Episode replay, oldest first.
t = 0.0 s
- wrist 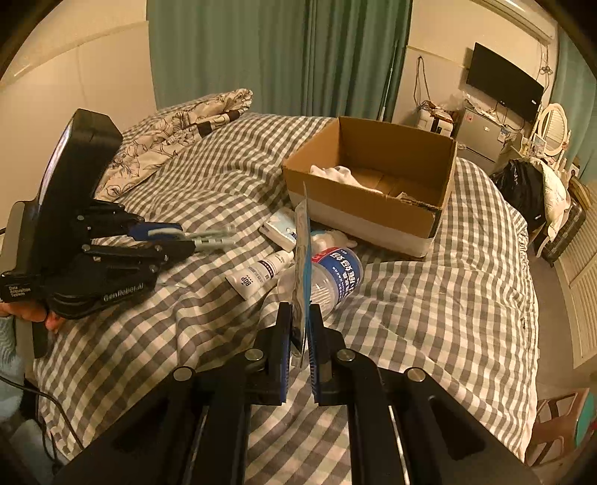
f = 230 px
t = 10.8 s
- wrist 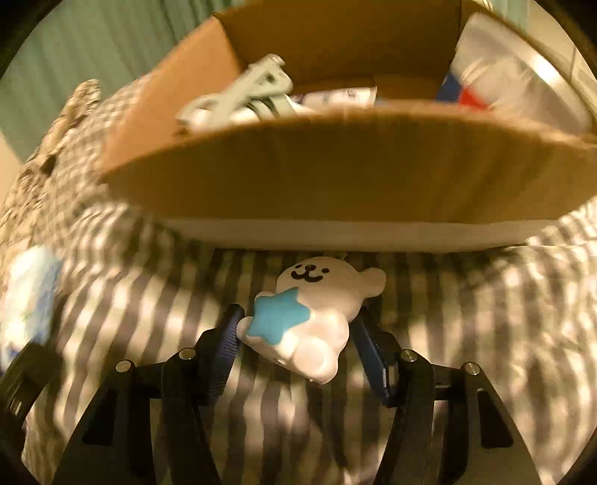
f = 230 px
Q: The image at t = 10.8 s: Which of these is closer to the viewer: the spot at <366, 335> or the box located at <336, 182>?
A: the box located at <336, 182>
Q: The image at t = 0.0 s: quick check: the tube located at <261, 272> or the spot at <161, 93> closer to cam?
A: the tube located at <261, 272>
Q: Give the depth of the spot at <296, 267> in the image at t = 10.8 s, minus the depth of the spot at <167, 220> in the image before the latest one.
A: -15.0 centimetres
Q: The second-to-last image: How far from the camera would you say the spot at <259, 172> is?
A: 38.1 centimetres
